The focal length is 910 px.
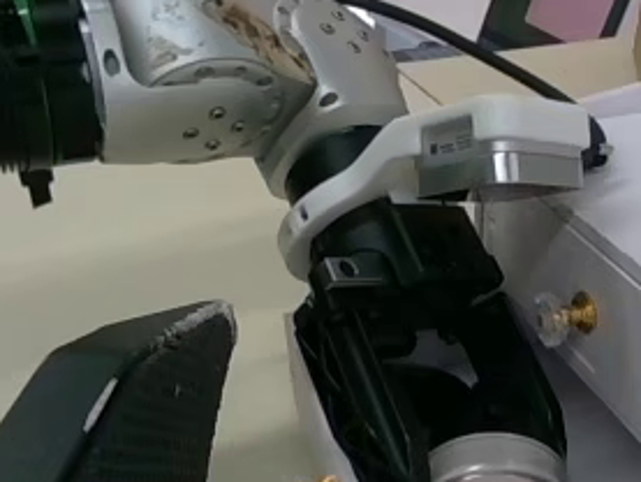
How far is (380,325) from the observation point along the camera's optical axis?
0.952 feet

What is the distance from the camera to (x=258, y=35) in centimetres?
30.2

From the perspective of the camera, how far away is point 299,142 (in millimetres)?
316

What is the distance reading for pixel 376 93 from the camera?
31.8cm

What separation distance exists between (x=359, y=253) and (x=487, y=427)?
2.72 inches

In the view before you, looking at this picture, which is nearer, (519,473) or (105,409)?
(105,409)

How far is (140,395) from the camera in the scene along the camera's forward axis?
0.259 feet

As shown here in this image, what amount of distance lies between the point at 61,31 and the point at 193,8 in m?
0.040

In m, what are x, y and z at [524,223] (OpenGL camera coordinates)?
(0.070, 0.006, -0.309)

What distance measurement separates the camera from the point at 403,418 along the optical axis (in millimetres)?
278

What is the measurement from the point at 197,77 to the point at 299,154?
4.6cm

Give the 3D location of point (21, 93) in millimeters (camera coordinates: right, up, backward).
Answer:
(-88, 44, -287)

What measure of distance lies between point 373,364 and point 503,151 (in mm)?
76

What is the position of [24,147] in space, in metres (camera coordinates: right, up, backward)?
(-0.089, 0.029, -0.295)

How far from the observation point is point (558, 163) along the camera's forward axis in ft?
0.902

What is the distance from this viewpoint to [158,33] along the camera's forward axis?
0.953 ft

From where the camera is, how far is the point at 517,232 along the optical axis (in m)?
0.315

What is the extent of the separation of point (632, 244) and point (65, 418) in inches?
8.69

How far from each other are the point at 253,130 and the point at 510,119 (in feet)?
0.297

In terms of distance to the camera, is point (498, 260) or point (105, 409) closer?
point (105, 409)
